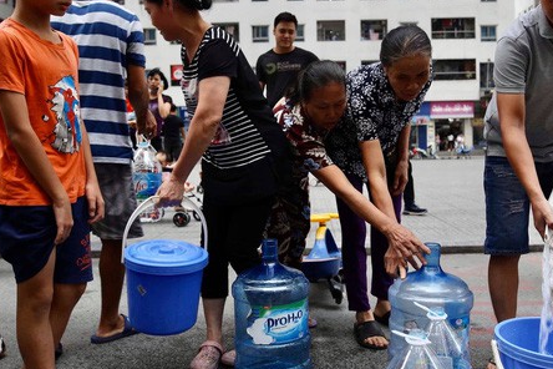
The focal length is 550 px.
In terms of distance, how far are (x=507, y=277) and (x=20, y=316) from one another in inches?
86.1

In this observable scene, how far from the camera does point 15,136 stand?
2.06 m

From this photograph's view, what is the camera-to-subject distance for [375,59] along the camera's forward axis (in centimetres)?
3665

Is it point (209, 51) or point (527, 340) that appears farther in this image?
point (209, 51)

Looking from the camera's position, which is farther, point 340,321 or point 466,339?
point 340,321

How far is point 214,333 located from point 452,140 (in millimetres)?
37746

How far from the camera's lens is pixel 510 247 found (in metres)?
2.63

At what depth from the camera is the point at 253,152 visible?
106 inches

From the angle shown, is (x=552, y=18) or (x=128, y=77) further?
(x=128, y=77)

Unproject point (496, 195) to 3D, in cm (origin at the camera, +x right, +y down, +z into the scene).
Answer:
(110, 5, 270)

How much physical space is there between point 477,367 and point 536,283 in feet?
5.92

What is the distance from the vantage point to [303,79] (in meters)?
2.84

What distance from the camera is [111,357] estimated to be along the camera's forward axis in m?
3.05

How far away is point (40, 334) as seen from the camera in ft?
7.16

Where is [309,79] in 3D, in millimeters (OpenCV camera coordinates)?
(168, -532, 2779)

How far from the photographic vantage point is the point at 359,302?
3201 millimetres

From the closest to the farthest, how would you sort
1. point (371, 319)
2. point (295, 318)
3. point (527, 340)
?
point (527, 340)
point (295, 318)
point (371, 319)

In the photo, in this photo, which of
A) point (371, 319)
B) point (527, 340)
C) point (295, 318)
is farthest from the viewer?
point (371, 319)

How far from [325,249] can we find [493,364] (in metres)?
1.61

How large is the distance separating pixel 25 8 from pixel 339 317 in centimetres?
252

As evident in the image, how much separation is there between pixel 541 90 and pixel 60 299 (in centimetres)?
237

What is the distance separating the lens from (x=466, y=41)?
36.2 m

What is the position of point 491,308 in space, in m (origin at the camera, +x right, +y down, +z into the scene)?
(1.46, 0.84, 3.70)
